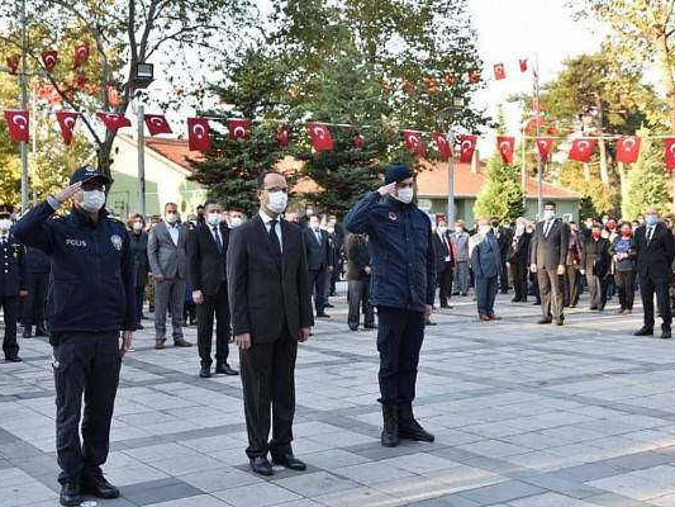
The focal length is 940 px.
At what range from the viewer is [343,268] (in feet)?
100.0

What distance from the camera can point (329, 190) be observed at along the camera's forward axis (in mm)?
32628

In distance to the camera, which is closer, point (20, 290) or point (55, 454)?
point (55, 454)

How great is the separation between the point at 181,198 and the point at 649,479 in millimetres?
45994

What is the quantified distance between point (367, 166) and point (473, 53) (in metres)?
7.74

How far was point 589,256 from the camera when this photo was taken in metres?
20.1

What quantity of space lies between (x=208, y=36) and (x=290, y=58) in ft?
8.49

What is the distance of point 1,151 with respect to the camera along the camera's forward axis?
145 feet

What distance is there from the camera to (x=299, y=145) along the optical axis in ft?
105

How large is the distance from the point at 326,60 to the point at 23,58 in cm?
1008

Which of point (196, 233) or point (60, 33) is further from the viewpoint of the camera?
point (60, 33)

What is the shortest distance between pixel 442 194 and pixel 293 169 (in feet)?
77.3

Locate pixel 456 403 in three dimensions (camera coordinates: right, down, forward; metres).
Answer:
(1.09, 1.37, 8.58)

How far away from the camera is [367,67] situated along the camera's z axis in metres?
33.5

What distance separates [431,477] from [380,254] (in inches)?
75.1

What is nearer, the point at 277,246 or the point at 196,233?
the point at 277,246

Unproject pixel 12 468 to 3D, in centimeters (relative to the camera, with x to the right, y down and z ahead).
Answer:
(-220, 145, 629)

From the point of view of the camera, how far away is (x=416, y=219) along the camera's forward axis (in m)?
7.32

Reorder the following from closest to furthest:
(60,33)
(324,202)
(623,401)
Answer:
(623,401) < (60,33) < (324,202)

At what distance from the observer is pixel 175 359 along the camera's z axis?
11884 mm

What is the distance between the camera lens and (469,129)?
3776cm

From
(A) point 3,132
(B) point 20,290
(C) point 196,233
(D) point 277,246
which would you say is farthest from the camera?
(A) point 3,132

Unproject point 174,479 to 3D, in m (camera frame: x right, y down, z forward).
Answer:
(-1.04, 1.45, 5.97)
